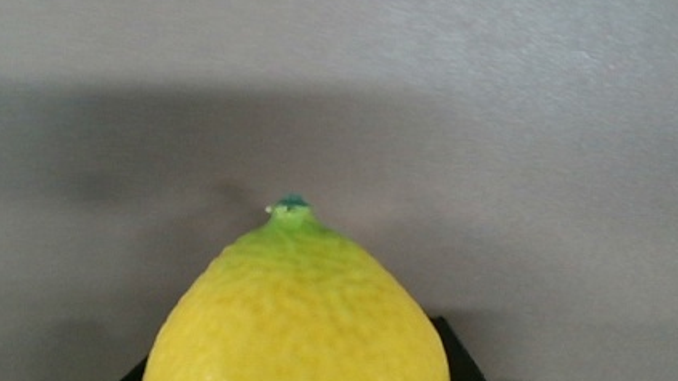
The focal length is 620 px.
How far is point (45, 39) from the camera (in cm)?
15.9
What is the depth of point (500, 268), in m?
0.163
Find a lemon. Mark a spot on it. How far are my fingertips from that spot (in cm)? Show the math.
Where the fingertips would meet: at (315, 338), depth ≈ 16.4 cm
Lemon: at (297, 375), depth ≈ 10.4 cm
Forward = object depth − fingertip depth = 10.4 − 16.4 = -6.0 cm
Right of the fingertips ≈ 0.1 cm
Down from the fingertips ≈ -1.6 cm
Distance = √(forward² + right² + down²) = √((-6.0)² + 0.1² + (-1.6)²) = 6.2 cm
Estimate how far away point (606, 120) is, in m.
0.161
